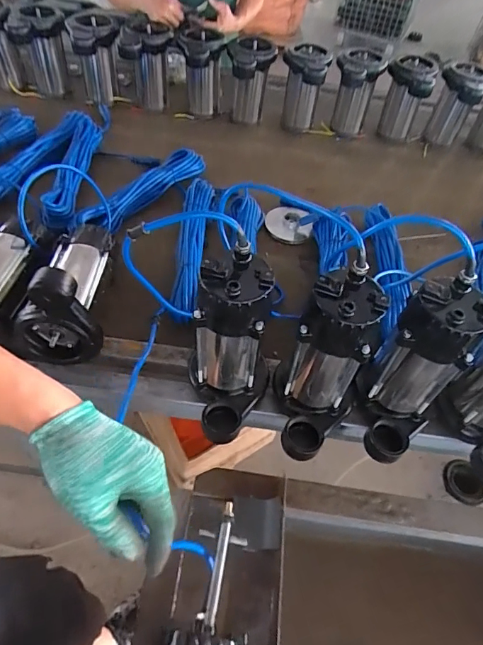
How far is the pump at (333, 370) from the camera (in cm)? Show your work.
Edge pixels: (367, 263), (286, 453)
Real span: about 27.0 cm
Apparent span = sqrt((367 - 286)^2 + (453 - 263)^2) = 207 px
Focal length: about 420 px
Depth = focal length * real span / apparent span = 420 * 27.0 / 207 = 54.8 cm
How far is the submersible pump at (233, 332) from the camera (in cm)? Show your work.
Edge pixels: (237, 243), (221, 445)
Real span: about 26.3 cm
Apparent span = sqrt((237 - 221)^2 + (445 - 243)^2) = 203 px
Depth = focal length * real span / apparent span = 420 * 26.3 / 203 = 54.4 cm
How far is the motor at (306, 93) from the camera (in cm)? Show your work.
Edge pixels: (307, 42), (305, 132)
Real span: about 23.3 cm
Apparent span = sqrt((307 - 305)^2 + (132 - 42)^2) = 90 px
Depth = focal length * real span / apparent span = 420 * 23.3 / 90 = 108.7 cm
